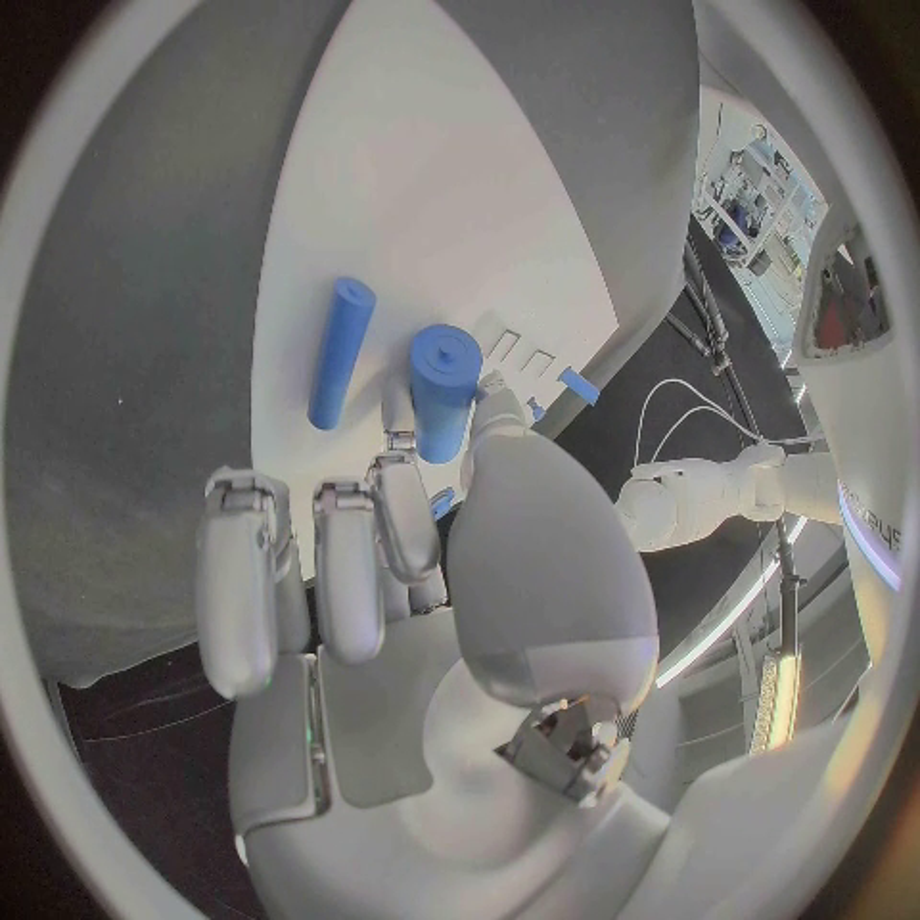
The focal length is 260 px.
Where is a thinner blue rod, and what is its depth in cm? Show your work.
Pixel: (344, 353)
Edges: (324, 430), (357, 280)
Span in pixels = sqrt((357 - 324)^2 + (430 - 280)^2) = 154 px
Physical span: about 4.9 cm
Distance = focal length * physical span / span in pixels = 260 * 4.9 / 154 = 8.3 cm
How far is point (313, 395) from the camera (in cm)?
8.9
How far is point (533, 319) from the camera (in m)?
0.160
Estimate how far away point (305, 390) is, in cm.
9.6
